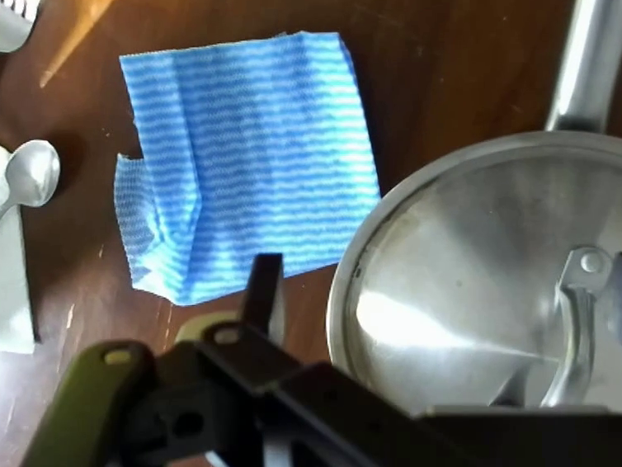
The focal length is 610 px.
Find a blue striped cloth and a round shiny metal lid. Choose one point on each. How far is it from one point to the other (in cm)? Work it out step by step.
Blue striped cloth: at (252, 167), depth ≈ 34.9 cm
Round shiny metal lid: at (479, 250), depth ≈ 26.1 cm
Difference in the image plane ≈ 11.7 cm
Depth difference = 34.9 - 26.1 = 8.8 cm
Straight-line distance = sqrt(difference in the image plane^2 + depth difference^2) = sqrt(11.7^2 + 8.8^2) = 14.6 cm
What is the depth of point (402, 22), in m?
0.319
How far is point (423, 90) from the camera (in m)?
0.329
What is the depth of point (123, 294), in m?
0.400
